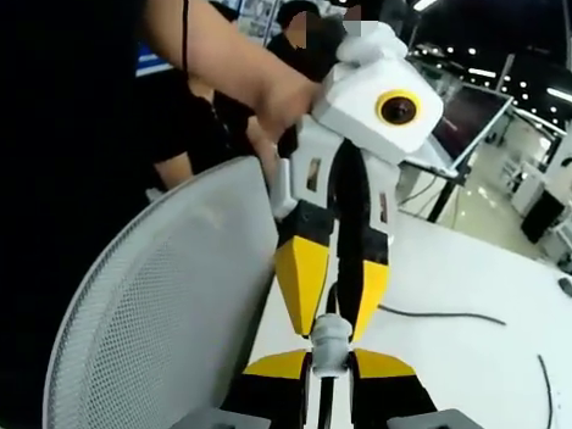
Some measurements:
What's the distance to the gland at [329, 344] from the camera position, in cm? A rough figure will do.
11 cm
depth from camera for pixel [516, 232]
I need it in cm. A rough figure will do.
240 cm
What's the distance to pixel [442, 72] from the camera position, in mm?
4262 mm
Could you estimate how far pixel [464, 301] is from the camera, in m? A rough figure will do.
0.39 m
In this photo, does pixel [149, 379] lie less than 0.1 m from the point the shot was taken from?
nope
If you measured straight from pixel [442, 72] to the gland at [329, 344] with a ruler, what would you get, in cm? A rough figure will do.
620 cm
